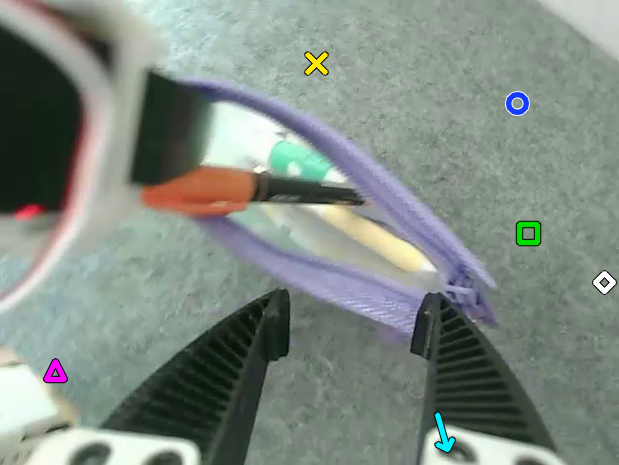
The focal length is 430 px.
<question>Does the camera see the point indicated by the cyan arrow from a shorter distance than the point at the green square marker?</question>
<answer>Yes</answer>
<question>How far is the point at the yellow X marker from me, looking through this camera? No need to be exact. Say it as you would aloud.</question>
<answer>Fourteen inches</answer>
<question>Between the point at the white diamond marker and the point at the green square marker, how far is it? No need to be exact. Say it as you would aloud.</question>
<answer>Three inches</answer>
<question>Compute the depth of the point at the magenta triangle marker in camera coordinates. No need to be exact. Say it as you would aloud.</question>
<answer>Eleven inches</answer>
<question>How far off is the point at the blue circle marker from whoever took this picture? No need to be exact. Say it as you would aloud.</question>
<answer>Fourteen inches</answer>
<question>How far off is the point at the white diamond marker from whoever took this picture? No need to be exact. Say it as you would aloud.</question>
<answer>Thirteen inches</answer>
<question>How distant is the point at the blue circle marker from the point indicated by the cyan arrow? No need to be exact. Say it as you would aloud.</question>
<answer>Fourteen inches</answer>
